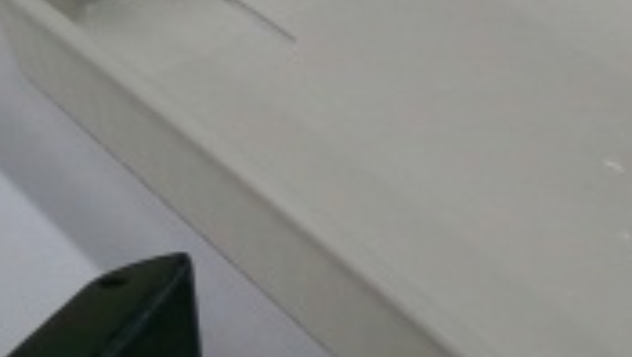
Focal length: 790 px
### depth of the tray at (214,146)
Maybe 16.0 centimetres.

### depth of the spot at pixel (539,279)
Maybe 18.3 centimetres.

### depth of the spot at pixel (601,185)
Maybe 20.6 centimetres.

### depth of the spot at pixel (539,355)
Maybe 16.7 centimetres.

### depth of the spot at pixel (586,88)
Maybe 23.7 centimetres.

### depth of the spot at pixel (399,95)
Maybe 23.2 centimetres.

